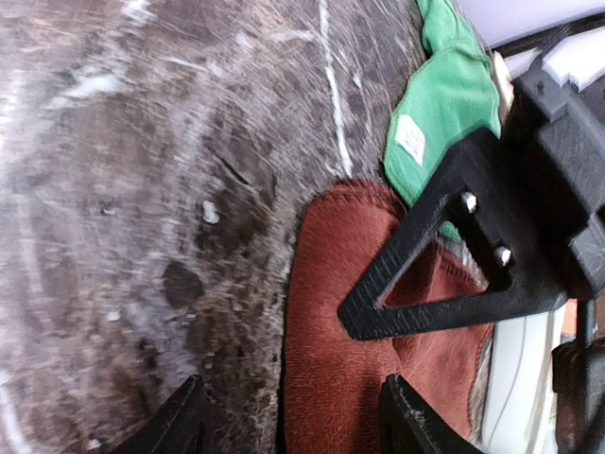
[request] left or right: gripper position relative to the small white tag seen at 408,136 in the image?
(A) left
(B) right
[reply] (A) left
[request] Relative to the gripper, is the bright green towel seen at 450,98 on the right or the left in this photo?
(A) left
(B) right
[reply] (B) right
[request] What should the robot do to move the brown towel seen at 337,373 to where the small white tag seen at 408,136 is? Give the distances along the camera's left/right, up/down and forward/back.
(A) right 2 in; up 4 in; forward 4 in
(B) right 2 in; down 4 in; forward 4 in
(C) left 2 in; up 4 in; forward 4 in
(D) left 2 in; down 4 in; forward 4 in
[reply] (A) right 2 in; up 4 in; forward 4 in
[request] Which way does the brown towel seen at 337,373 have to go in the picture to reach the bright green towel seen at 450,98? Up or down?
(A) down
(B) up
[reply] (B) up
